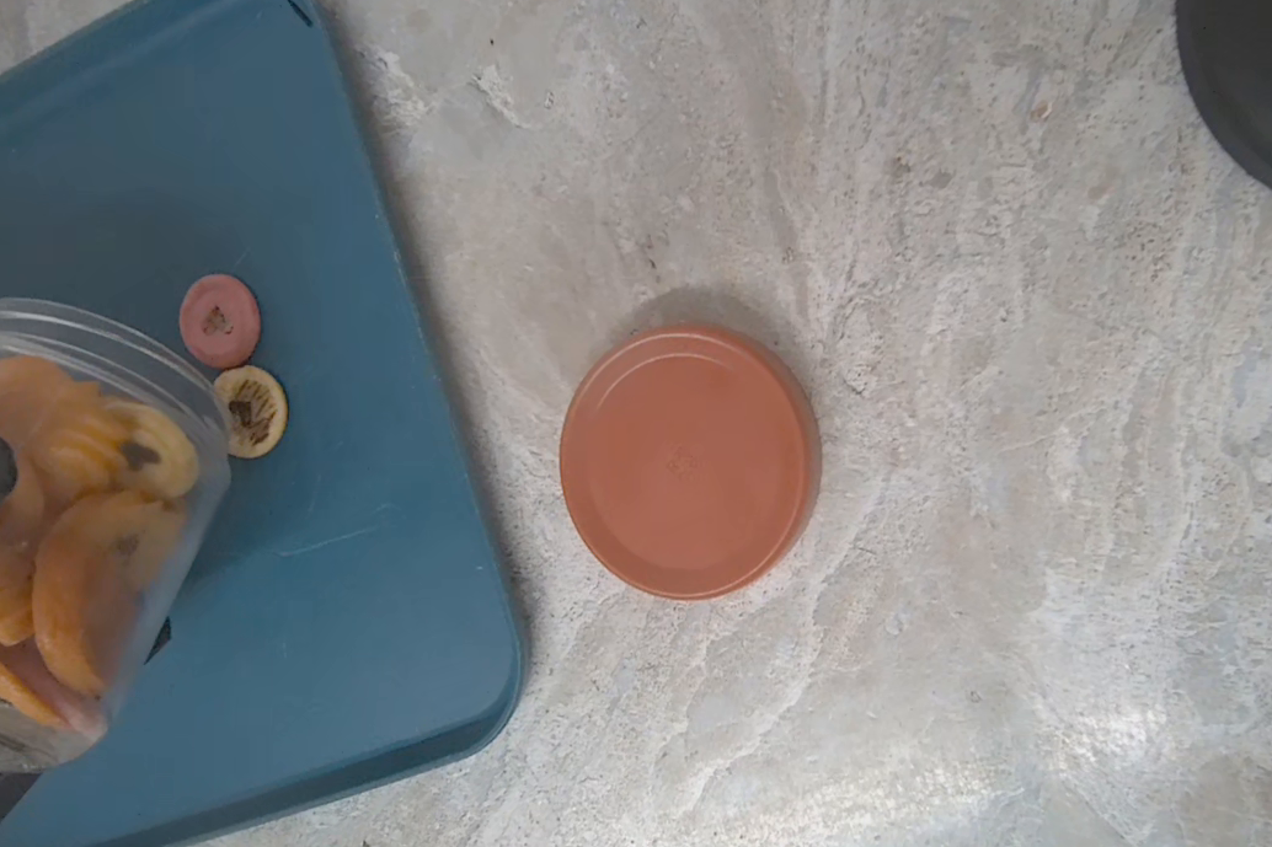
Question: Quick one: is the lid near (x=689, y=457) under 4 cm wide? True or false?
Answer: false

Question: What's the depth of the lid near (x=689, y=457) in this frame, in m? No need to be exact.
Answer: about 0.26 m

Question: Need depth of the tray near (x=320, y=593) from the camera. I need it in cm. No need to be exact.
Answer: about 30 cm

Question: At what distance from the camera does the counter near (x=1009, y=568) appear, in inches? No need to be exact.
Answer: about 10 in

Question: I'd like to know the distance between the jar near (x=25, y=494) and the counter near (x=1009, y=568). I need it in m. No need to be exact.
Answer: about 0.28 m

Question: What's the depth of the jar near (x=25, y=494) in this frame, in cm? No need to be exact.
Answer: about 23 cm

